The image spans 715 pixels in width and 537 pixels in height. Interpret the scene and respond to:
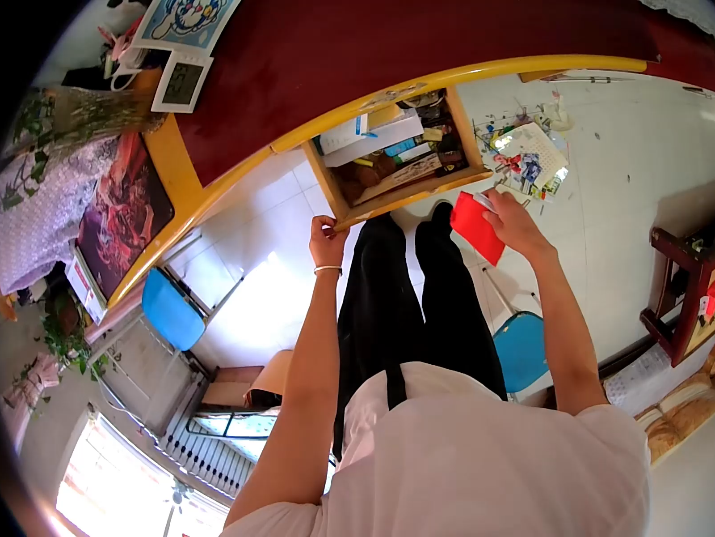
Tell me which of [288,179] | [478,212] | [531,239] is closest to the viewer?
[531,239]

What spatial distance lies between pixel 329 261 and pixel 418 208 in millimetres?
741

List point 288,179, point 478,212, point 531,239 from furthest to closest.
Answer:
point 288,179
point 478,212
point 531,239

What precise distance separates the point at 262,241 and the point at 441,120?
111.9cm

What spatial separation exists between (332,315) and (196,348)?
1852mm

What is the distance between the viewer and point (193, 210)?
487mm

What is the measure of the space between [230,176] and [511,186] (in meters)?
1.025

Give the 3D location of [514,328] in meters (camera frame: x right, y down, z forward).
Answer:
(0.526, 0.202, 0.805)

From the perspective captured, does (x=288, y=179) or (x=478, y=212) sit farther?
(x=288, y=179)

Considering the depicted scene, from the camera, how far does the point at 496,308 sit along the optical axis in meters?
1.255

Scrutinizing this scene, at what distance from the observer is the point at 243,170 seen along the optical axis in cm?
45.5

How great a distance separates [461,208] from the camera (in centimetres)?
45.9

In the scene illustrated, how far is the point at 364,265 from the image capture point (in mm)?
755

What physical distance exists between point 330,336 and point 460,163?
424 mm

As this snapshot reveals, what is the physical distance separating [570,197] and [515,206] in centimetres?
93.9

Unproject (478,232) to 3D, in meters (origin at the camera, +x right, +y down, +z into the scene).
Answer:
(0.211, -0.066, 0.447)

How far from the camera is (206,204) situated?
1.627 ft

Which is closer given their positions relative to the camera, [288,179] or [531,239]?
[531,239]

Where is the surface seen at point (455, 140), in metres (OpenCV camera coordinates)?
(0.194, -0.269, 0.500)

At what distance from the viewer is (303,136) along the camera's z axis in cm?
41.6

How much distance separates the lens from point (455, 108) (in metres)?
0.442

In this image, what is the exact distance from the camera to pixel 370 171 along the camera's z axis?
1.766ft
